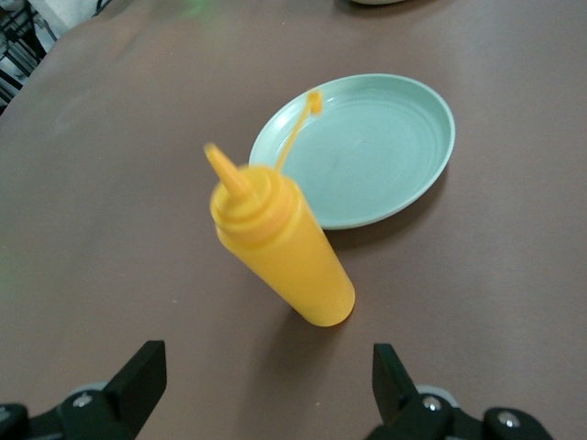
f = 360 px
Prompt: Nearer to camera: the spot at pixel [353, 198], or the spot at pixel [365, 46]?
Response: spot at pixel [353, 198]

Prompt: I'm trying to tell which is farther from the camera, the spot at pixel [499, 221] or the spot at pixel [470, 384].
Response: spot at pixel [499, 221]

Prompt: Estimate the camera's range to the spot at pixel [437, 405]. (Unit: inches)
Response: 4.0

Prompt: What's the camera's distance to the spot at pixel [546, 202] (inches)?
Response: 10.6

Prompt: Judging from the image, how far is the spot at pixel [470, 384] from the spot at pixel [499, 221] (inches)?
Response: 4.9

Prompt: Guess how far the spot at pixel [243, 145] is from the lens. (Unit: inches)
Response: 16.9

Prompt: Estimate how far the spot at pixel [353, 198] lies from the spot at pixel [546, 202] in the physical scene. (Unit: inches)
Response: 5.9

